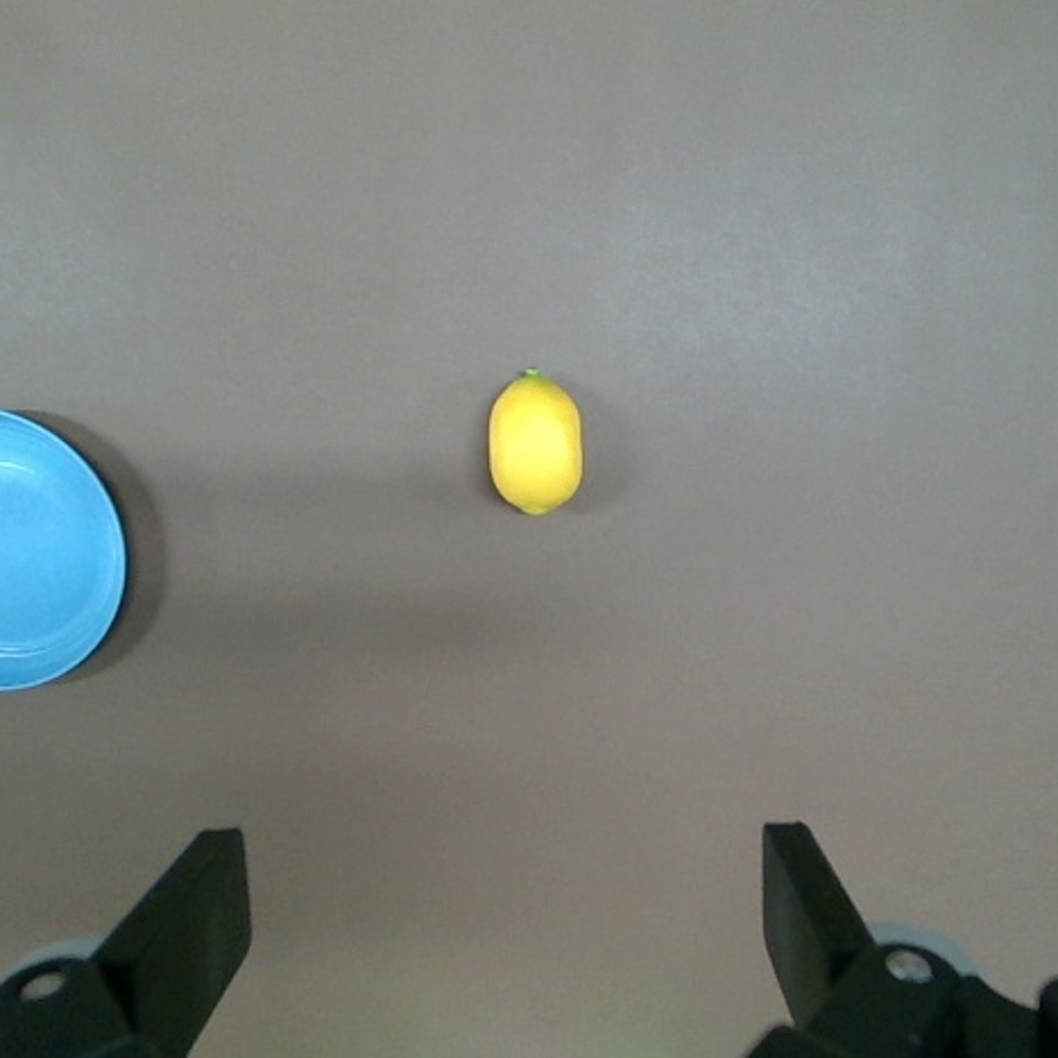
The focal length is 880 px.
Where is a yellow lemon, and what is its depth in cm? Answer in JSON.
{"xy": [538, 458], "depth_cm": 54.5}
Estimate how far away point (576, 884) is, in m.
0.654
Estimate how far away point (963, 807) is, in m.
0.635
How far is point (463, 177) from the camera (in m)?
0.571
